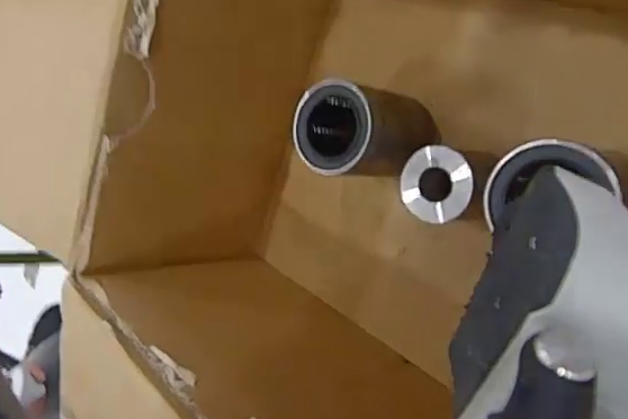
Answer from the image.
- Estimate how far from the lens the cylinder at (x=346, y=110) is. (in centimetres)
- About 30.2 cm
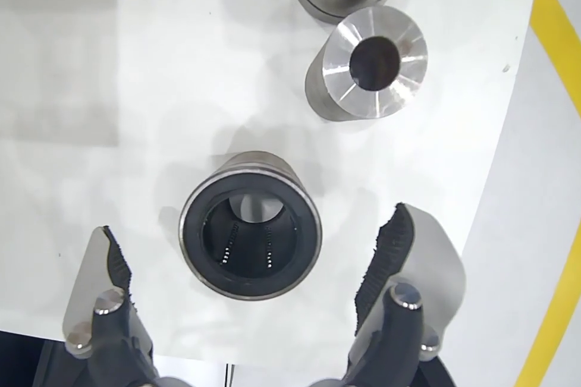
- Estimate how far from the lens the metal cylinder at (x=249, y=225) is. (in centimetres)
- About 16.5 cm
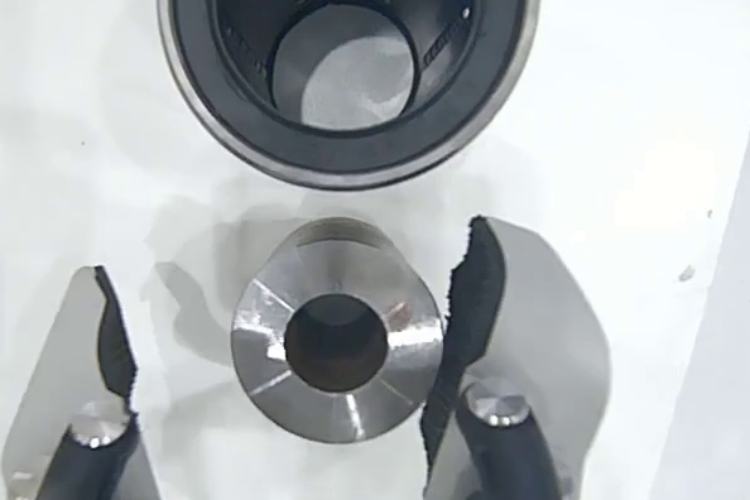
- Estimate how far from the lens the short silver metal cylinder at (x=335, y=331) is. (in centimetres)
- About 11.0 cm
